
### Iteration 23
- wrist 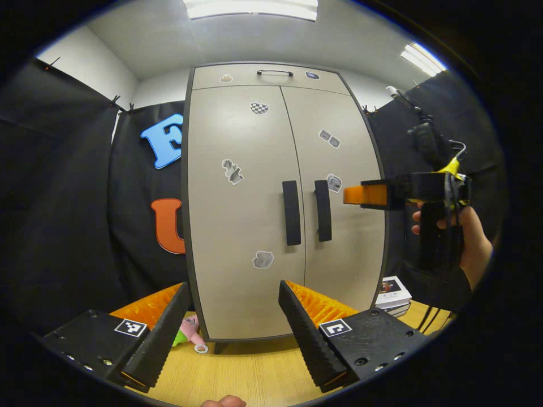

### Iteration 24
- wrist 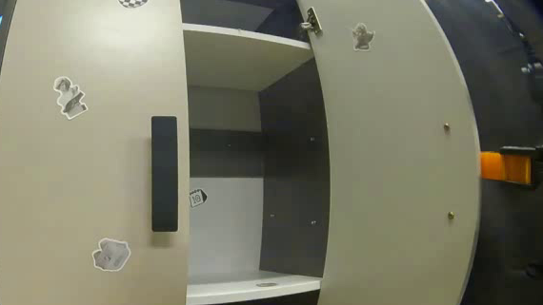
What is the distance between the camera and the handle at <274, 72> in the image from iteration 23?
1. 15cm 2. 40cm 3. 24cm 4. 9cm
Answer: 2
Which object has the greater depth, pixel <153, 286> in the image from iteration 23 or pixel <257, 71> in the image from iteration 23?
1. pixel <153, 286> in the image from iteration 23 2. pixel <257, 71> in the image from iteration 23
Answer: 1
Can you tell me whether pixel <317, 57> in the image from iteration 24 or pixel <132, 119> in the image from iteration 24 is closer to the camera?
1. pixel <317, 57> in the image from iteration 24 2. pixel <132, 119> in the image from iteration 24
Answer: 2
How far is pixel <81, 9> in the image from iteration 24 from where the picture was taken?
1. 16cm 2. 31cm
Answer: 2
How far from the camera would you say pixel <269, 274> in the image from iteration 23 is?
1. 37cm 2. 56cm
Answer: 1
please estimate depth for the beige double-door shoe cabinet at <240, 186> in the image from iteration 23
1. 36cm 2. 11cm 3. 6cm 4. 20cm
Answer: 1
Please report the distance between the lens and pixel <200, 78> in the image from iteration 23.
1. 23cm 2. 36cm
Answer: 2
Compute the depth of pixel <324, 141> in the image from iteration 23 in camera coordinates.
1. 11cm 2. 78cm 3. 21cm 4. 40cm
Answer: 4
